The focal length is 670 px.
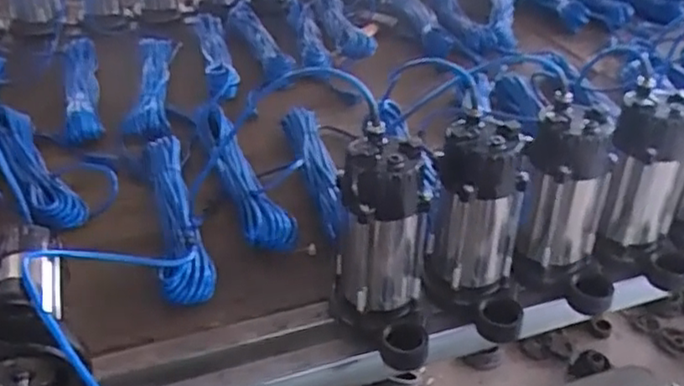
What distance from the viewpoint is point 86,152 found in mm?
1050

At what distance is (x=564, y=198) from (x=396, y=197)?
0.789 ft

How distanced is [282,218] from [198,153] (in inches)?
8.55

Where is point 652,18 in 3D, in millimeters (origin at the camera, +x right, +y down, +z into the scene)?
(706, -397, 1514)

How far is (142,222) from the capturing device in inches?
37.31

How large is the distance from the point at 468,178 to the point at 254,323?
0.313 meters

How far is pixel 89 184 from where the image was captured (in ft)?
3.297

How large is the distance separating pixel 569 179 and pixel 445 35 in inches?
28.69

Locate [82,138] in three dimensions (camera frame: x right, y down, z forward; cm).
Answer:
(-40.8, -8.5, 104.9)

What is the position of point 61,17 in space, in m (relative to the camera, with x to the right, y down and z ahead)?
(-0.604, -0.378, 1.435)

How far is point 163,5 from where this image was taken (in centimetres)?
140.7

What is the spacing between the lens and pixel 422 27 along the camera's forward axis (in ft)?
4.657

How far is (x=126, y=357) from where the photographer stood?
77.9 cm

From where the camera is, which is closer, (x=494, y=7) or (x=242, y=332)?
(x=242, y=332)

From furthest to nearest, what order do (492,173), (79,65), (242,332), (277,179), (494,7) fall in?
(494,7)
(79,65)
(277,179)
(242,332)
(492,173)

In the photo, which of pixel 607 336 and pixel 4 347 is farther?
pixel 607 336

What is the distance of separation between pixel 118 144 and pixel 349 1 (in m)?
0.709

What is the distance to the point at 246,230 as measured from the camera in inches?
36.81

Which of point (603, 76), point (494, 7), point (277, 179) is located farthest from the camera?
point (494, 7)

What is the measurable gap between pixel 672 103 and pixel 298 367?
555 millimetres

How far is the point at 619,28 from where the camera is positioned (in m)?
1.511

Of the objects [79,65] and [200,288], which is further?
[79,65]

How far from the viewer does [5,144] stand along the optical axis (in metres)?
1.005
